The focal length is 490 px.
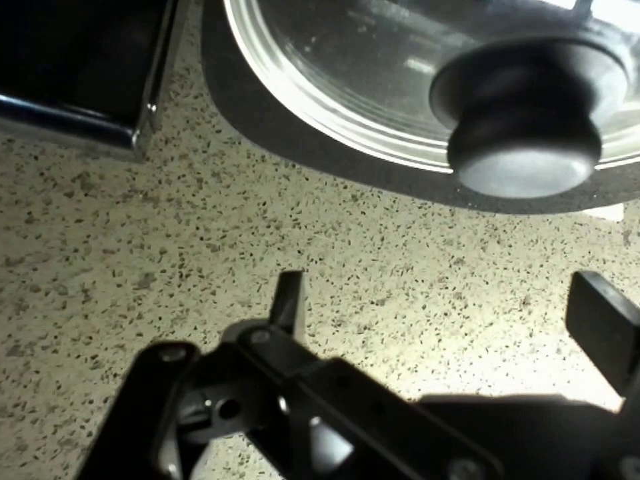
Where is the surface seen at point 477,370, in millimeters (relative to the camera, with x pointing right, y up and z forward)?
(117, -97, 356)

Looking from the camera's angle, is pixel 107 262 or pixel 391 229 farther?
pixel 391 229

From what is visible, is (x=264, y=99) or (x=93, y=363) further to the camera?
(x=93, y=363)

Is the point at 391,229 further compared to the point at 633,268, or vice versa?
the point at 633,268

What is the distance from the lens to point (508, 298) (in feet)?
1.229

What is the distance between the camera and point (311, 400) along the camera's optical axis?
0.292 ft

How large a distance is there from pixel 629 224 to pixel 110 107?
433 mm

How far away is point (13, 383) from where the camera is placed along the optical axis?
26.4cm

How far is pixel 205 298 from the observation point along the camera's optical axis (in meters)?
0.302

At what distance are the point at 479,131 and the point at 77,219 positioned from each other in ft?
0.780

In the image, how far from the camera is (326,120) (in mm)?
214

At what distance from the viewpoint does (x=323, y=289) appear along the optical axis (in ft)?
1.075

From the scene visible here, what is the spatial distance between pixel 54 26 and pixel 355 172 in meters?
0.159

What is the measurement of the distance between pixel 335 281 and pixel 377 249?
0.130 feet

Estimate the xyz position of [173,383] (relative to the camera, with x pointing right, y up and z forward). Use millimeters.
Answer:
(-29, -29, 100)

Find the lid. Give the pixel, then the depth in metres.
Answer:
(345, 87), 0.200 metres

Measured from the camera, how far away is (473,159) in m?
0.137

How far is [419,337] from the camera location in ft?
1.131
